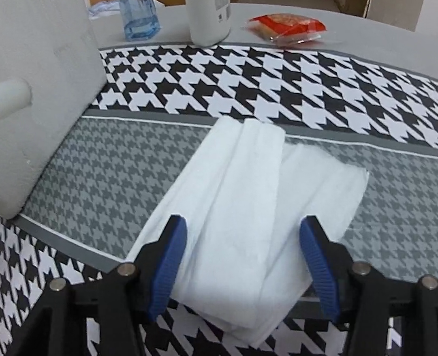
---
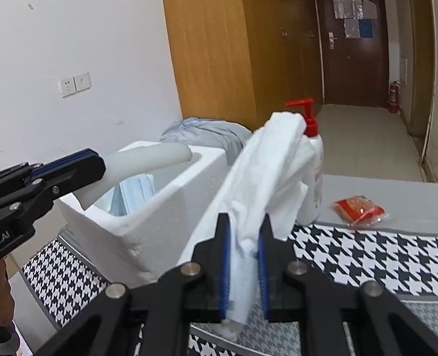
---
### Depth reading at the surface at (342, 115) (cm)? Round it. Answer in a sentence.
Along the camera's viewing axis, the surface at (342, 115) is 295 cm out.

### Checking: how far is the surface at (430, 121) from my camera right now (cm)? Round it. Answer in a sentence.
The depth of the surface at (430, 121) is 140 cm.

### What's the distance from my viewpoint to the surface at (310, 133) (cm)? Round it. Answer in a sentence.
The range from the camera to the surface at (310, 133) is 33 cm.

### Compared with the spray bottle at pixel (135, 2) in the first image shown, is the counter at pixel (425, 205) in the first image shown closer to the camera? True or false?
true

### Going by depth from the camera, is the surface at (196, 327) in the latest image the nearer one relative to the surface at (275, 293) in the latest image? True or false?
false

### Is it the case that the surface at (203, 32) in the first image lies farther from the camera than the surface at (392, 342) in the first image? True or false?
true

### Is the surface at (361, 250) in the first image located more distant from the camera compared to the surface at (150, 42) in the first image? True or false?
false

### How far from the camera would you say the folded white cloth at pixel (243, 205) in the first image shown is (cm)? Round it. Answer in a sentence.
Along the camera's viewing axis, the folded white cloth at pixel (243, 205) in the first image shown is 13 cm out.

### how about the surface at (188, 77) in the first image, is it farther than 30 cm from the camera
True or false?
false

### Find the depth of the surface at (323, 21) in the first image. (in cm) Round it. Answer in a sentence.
The distance between the camera and the surface at (323, 21) in the first image comes out to 27 cm.

